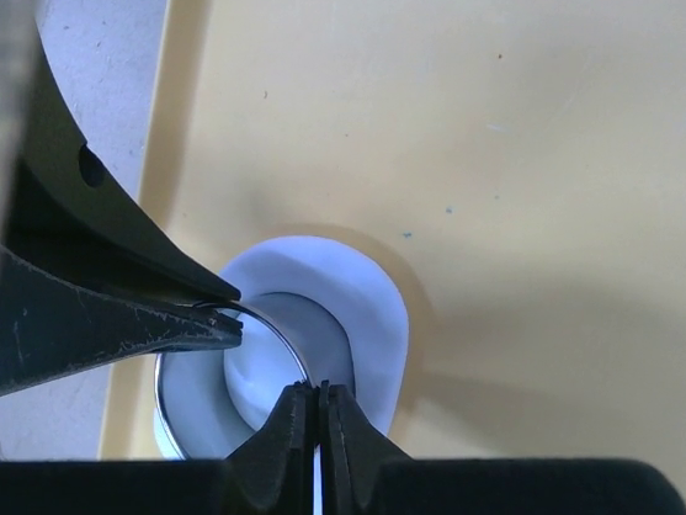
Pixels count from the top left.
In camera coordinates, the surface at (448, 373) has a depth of 157 millimeters.
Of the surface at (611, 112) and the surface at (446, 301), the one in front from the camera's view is the surface at (611, 112).
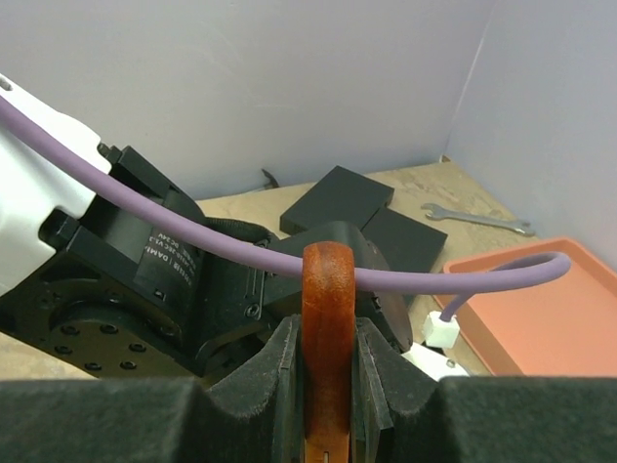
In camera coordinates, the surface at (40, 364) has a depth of 403 millimeters.
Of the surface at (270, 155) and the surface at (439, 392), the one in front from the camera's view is the surface at (439, 392).
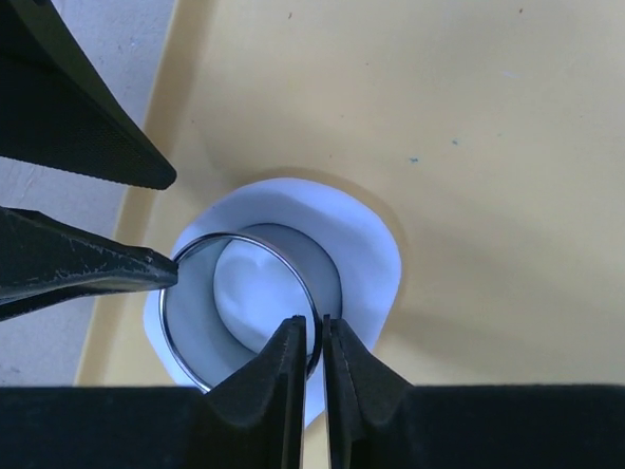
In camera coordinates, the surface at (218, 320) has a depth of 183 millimeters.
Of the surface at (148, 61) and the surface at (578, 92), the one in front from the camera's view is the surface at (578, 92).
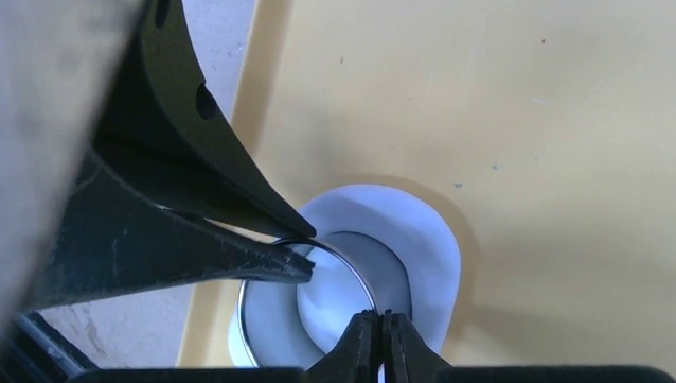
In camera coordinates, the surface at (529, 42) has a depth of 139 millimeters.
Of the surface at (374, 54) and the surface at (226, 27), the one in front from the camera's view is the surface at (374, 54).
